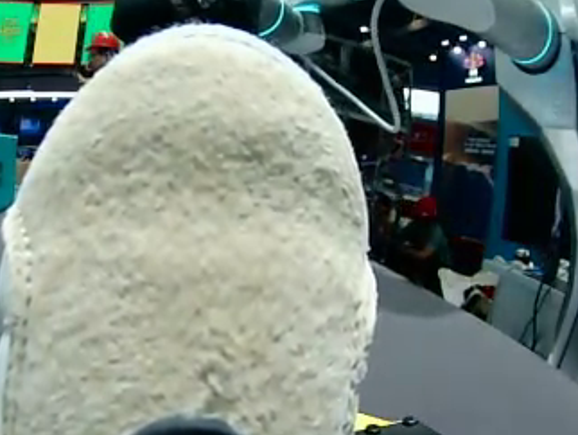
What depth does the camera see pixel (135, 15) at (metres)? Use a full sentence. The distance from the camera to pixel (135, 15) is 0.237 m.
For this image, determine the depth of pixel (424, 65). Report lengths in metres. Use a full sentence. Along the camera's viewing axis, pixel (424, 65) is 4.216 m out.
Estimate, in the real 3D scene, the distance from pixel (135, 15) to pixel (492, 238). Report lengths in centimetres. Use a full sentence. In the real scene, pixel (135, 15) and pixel (492, 238) are separated by 258.3 cm, point to point.
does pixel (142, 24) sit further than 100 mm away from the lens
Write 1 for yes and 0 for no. 1
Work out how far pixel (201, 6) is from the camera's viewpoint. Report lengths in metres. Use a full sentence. In this image, the depth of pixel (201, 6) is roughly 0.227 m.
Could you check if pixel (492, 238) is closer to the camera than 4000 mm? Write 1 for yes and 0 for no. 1
